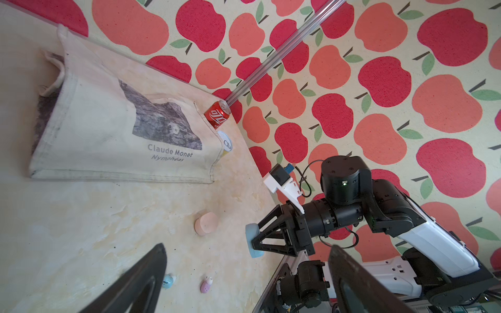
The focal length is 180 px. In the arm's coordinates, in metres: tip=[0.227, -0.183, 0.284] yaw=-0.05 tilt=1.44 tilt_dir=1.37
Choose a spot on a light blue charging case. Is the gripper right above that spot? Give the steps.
Light blue charging case: pixel (251, 232)
Going straight down, the gripper lands: below the picture
Offset right in the picture: about 0.162 m
Offset up in the picture: about 0.126 m
Picture right, in the arm's axes = (cos(yaw), sin(yaw)) = (cos(-0.05), sin(-0.05)) = (0.999, -0.050)
Picture up, in the arm's axes = (-sin(yaw), cos(yaw)) = (0.050, 0.999)
Move = offset right * picture right + offset up * picture up = 0.162 * (0.999, -0.050) + 0.126 * (0.050, 0.999) = (0.168, 0.118) m
Target = tip + move = (0.227, -0.183) + (0.168, 0.118) = (0.395, -0.065) m
Length of the move = sqrt(0.168^2 + 0.118^2) = 0.205 m
Lined up (within 0.02 m)? 0.205 >= 0.02, so no
